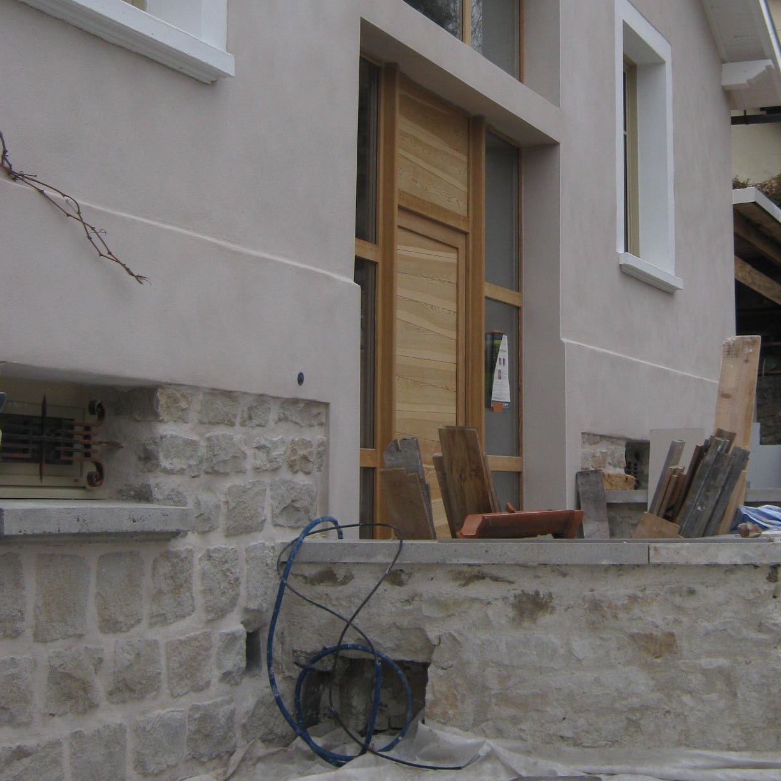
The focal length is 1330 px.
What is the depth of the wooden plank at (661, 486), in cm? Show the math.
Opposite edges: (679, 439), (654, 515)
True size ≈ 32.5 cm
Size in pixels = √((679 − 654)² + (515 − 439)²) = 80 px
Depth = focal length × true size ÷ size in pixels = 1330 × 32.5 ÷ 80 = 540.3 cm
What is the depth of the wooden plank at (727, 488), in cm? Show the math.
Opposite edges: (742, 448), (710, 536)
True size ≈ 36.2 cm
Size in pixels = √((742 − 710)² + (536 − 448)²) = 94 px
Depth = focal length × true size ÷ size in pixels = 1330 × 36.2 ÷ 94 = 512.2 cm
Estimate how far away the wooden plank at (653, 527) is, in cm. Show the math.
Opposite edges: (633, 532), (679, 532)
True size ≈ 18.1 cm
Size in pixels = 679 − 633 = 46 px
Depth = focal length × true size ÷ size in pixels = 1330 × 18.1 ÷ 46 = 523.3 cm
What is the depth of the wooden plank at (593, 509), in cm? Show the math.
Opposite edges: (588, 469), (596, 540)
True size ≈ 35.3 cm
Size in pixels = √((596 − 588)² + (540 − 469)²) = 71 px
Depth = focal length × true size ÷ size in pixels = 1330 × 35.3 ÷ 71 = 661.3 cm
